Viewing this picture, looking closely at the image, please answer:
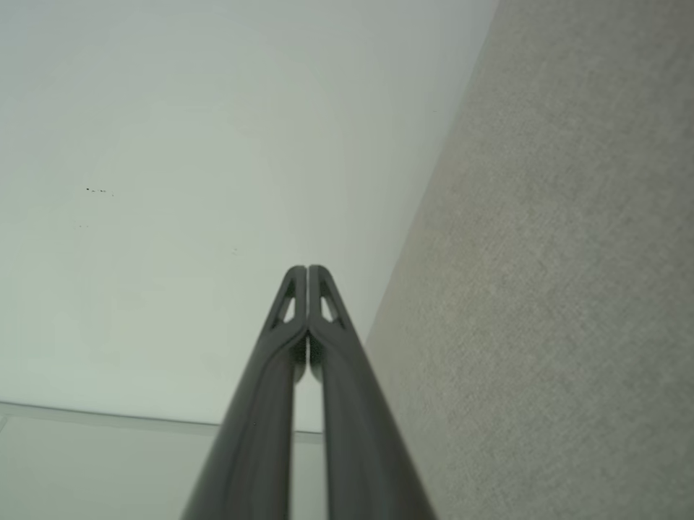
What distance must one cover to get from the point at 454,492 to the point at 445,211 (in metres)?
0.211

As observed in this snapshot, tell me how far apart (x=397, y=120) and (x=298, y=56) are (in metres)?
0.173

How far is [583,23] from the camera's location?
0.639 ft

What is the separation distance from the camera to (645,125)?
157 millimetres

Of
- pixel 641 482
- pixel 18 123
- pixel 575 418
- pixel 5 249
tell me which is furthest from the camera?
pixel 5 249

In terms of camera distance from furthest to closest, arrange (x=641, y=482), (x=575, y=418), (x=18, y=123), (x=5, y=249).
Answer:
(x=5, y=249) > (x=18, y=123) > (x=575, y=418) > (x=641, y=482)

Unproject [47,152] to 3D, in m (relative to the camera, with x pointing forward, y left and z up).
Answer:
(0.502, 0.477, 0.174)

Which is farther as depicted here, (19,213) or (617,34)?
(19,213)

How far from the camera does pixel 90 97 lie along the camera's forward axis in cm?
47.1

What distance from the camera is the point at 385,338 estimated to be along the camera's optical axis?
426 millimetres

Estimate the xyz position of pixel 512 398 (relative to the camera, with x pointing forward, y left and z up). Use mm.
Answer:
(209, -92, -77)

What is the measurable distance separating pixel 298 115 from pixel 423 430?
1.464ft

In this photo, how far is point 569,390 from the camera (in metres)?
0.176

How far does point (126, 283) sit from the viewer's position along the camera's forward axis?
633 mm

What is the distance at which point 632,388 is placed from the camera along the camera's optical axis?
0.493 ft

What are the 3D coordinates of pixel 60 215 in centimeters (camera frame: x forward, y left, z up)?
(55.8, 50.2, 7.8)

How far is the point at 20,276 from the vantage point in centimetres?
60.8

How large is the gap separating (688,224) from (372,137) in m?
0.464

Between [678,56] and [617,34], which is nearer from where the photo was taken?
[678,56]

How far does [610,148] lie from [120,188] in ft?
2.070

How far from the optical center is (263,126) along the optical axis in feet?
1.737

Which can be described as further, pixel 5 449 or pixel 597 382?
pixel 5 449

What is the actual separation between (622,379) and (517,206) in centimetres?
10.8
